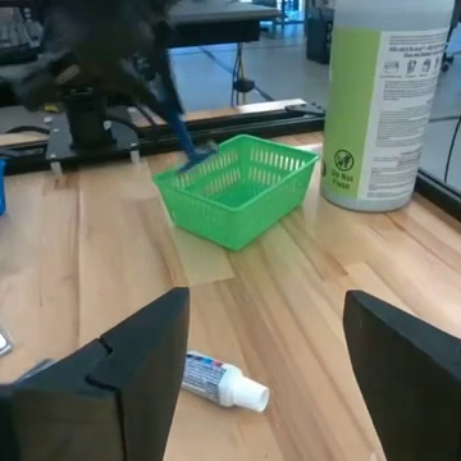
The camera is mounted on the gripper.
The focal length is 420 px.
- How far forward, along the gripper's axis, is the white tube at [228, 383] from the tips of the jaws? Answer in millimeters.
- 108 millimetres
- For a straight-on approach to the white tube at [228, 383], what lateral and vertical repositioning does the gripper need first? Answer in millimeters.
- 15 millimetres to the left, 118 millimetres down
